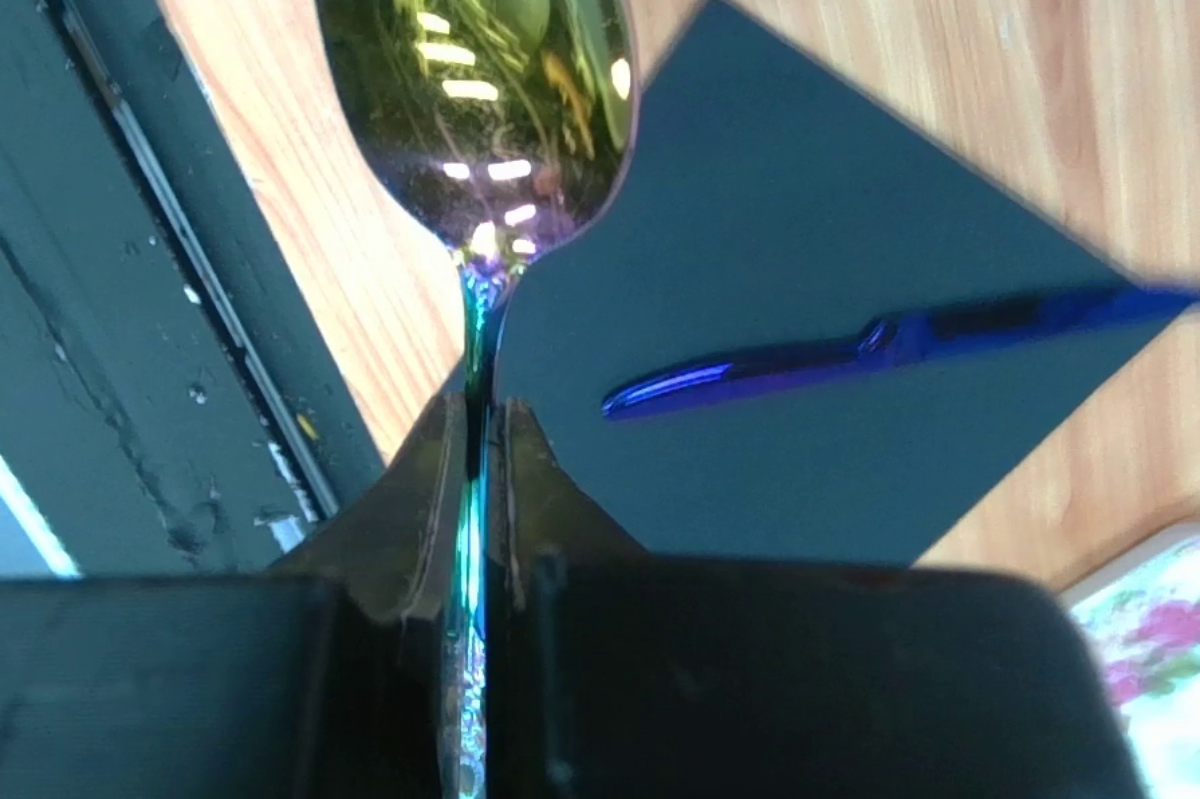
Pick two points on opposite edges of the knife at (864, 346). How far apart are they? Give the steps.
Physical span ≈ 20.2 cm
Endpoints: (607, 395), (1195, 285)
Span in pixels = √((1195 − 607)² + (395 − 285)²) = 598 px
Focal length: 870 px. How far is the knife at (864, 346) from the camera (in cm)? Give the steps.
Distance from the camera = focal length × physical span ÷ span in pixels = 870 × 20.2 ÷ 598 = 29.4 cm
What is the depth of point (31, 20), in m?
0.29
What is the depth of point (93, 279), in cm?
33.0
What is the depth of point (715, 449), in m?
0.34
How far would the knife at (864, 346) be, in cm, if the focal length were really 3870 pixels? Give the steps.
Distance from the camera = focal length × physical span ÷ span in pixels = 3870 × 20.2 ÷ 598 = 130.7 cm
